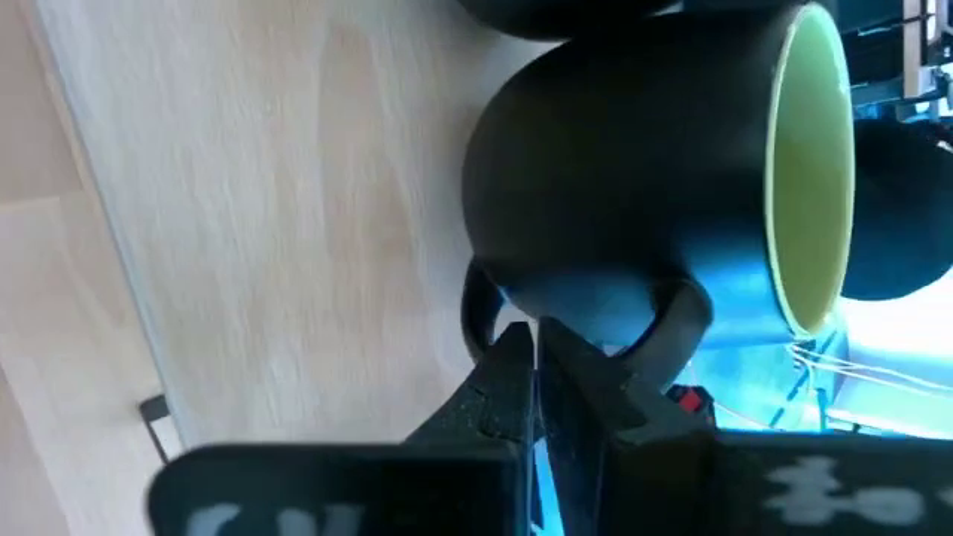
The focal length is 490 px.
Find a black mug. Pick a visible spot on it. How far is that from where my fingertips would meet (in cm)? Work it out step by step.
Where the fingertips would meet: pixel (521, 350), depth ≈ 10.9 cm
Black mug: pixel (660, 163), depth ≈ 12.2 cm
Ahead = object depth - fingertip depth = 12.2 - 10.9 = 1.3 cm
Right of the fingertips ≈ 3.6 cm
Down from the fingertips ≈ -4.5 cm
Straight-line distance = √(ahead² + right² + down²) = √(1.3² + 3.6² + (-4.5)²) = 5.9 cm
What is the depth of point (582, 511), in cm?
6.9
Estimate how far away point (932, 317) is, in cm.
130.8
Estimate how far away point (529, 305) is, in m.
0.161
